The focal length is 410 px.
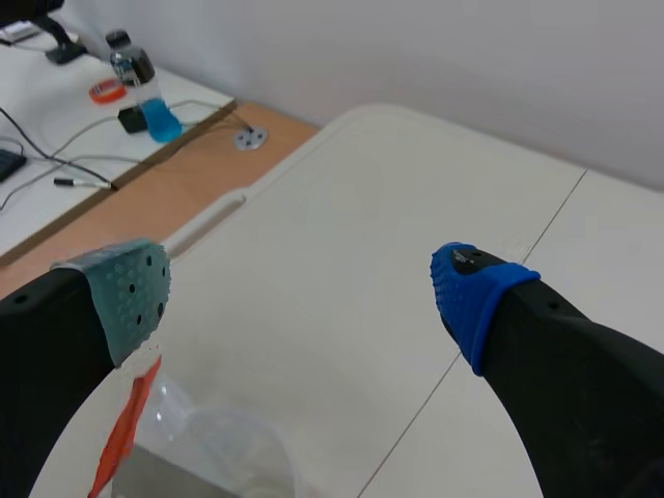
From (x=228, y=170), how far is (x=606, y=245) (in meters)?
0.67

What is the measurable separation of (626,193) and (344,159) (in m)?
0.27

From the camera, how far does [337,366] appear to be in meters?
0.30

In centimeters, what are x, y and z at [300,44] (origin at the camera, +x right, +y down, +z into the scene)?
(-6.7, -36.5, 72.5)

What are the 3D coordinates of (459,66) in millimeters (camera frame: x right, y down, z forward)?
(167, -247, 552)

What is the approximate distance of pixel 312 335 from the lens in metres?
0.32

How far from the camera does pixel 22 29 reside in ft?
4.63

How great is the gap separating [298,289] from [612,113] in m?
0.42

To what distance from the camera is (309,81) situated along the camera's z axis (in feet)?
2.55

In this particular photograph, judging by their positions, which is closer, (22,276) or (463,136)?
(463,136)

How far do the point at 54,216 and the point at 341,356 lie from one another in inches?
29.31

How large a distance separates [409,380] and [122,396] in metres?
0.22

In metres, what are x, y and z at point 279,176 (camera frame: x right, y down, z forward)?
(-0.063, -0.076, 0.441)

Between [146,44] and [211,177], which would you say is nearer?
[211,177]

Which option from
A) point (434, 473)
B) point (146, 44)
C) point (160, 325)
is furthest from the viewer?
point (146, 44)

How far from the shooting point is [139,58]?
0.76 m

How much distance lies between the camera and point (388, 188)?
16.21 inches

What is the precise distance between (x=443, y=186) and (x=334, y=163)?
120 mm

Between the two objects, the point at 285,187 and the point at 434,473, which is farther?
the point at 285,187

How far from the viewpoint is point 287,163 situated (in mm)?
453

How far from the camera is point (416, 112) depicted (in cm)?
48.2

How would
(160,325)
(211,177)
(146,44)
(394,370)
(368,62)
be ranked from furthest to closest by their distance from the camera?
(146,44) > (211,177) > (368,62) > (160,325) > (394,370)

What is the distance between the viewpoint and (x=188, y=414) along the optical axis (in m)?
0.29
